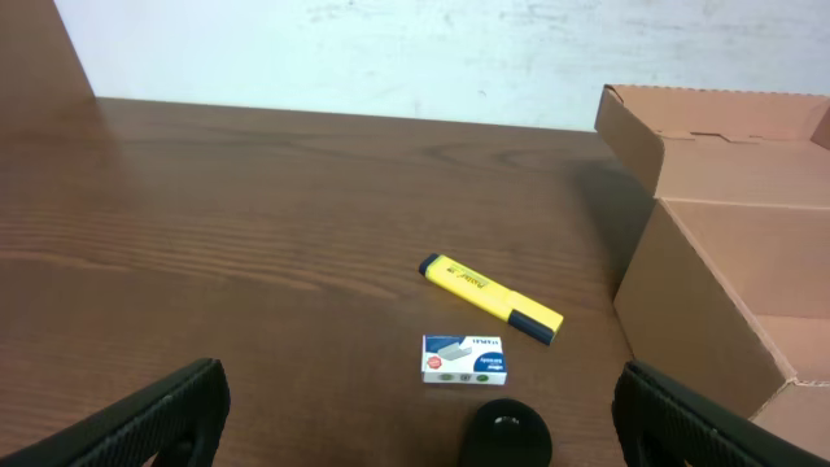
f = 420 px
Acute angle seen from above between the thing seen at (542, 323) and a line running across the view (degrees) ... 37°
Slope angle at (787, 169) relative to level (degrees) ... 3°
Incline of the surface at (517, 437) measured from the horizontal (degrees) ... 7°
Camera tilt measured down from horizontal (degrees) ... 38°
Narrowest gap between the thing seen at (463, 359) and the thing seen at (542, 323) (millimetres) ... 26 mm
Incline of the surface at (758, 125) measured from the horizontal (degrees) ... 73°
